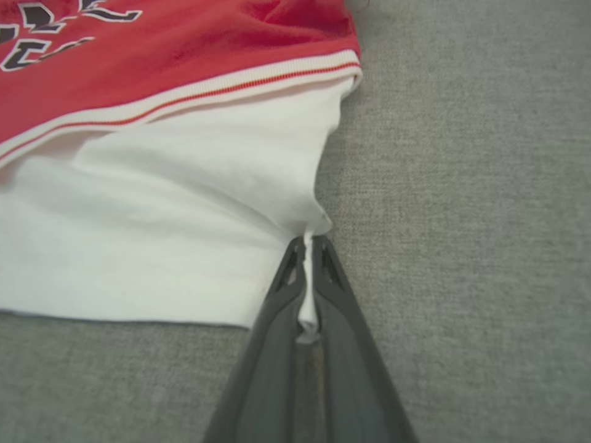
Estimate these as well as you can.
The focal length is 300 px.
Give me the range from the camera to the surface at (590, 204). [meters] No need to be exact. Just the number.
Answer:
0.09
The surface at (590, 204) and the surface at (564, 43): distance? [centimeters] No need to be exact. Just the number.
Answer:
9
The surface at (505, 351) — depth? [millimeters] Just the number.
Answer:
77
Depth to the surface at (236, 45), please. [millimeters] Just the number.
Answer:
128
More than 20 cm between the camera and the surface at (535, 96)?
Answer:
no
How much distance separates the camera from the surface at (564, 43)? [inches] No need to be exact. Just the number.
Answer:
5
